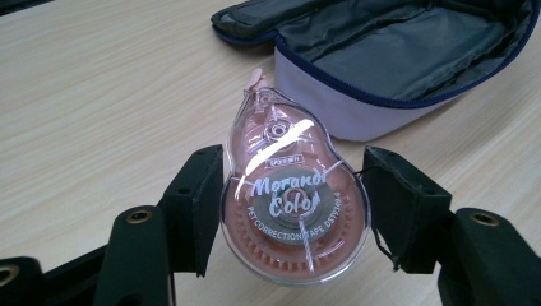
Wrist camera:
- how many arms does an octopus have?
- An octopus has eight arms.
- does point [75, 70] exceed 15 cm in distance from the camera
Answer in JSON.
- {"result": true}
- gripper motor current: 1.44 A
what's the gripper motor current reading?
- 1.44 A
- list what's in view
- correction tape, open zip pouch, light wood table, black gripper fingers
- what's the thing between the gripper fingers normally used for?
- It's for covering up writing mistakes on paper with a strip of correction tape.
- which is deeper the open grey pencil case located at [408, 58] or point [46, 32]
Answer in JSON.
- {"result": "point [46, 32]"}
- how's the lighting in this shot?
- The lighting is fairly even, with some bright glare on the clear plastic.
